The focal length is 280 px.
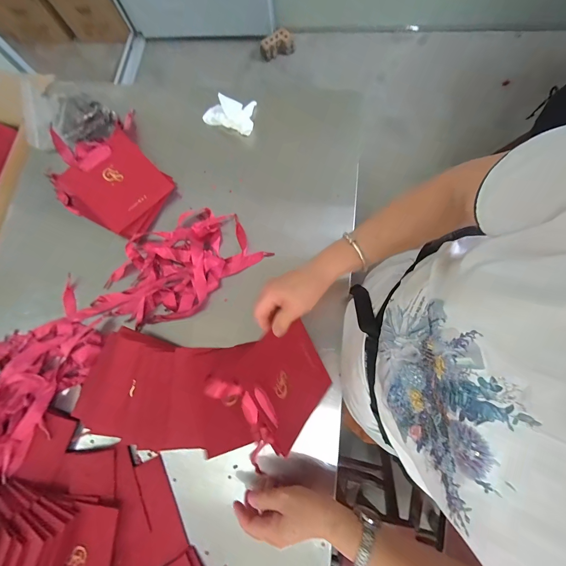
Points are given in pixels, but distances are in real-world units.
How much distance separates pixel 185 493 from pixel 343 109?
192.0 cm

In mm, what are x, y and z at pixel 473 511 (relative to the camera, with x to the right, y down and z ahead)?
(137, 165, 200)

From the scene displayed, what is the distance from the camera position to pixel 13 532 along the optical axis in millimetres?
397

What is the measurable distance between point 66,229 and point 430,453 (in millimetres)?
954

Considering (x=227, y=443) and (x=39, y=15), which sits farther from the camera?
(x=39, y=15)

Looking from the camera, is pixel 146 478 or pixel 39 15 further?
pixel 39 15

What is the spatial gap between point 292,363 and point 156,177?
43.6 centimetres

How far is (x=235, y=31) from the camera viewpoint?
1.80 metres

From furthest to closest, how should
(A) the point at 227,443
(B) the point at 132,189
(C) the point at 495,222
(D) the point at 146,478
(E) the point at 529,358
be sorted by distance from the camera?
1. (B) the point at 132,189
2. (D) the point at 146,478
3. (A) the point at 227,443
4. (C) the point at 495,222
5. (E) the point at 529,358

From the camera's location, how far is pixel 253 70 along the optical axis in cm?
162.5

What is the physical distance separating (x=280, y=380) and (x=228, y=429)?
0.365ft

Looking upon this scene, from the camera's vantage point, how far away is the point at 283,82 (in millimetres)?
1650

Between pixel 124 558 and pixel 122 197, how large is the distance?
587 mm

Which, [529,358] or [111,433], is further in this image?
[111,433]

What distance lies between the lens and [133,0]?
1567 millimetres

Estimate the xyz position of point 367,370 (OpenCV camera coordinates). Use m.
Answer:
(0.112, 0.117, 0.370)

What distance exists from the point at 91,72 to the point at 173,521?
2.60 meters

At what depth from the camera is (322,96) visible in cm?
166.4

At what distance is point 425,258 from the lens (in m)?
0.39

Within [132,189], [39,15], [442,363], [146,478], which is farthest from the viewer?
[39,15]

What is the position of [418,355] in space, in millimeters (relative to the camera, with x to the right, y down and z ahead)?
(143, 76, 292)

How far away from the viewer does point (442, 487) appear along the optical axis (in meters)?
0.23

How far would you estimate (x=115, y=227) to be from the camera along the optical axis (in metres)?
0.52
